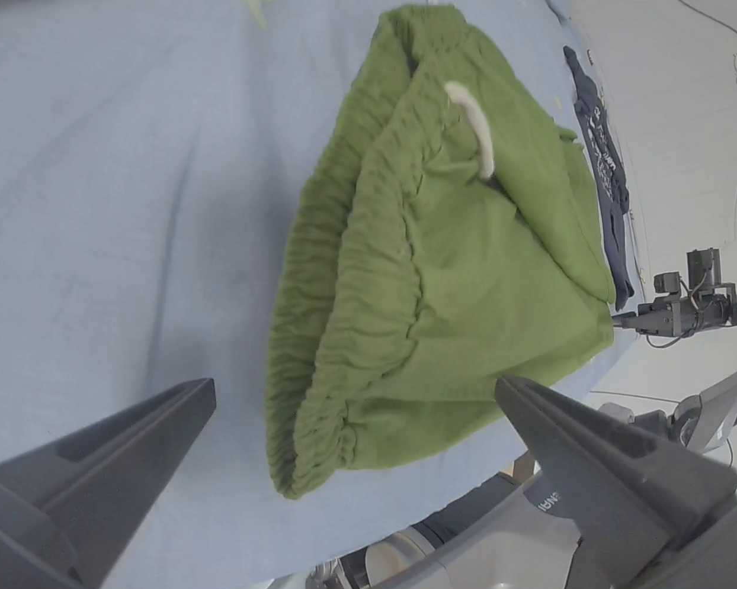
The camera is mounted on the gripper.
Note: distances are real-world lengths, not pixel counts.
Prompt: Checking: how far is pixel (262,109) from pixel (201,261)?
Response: Somewhere around 0.070 m.

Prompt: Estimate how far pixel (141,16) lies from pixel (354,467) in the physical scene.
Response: 0.211 m or so.

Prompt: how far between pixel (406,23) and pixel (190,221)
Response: About 0.124 m, straight-line.

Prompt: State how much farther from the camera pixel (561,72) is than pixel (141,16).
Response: Estimated 0.376 m.

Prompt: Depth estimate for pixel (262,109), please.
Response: 0.111 m or so.

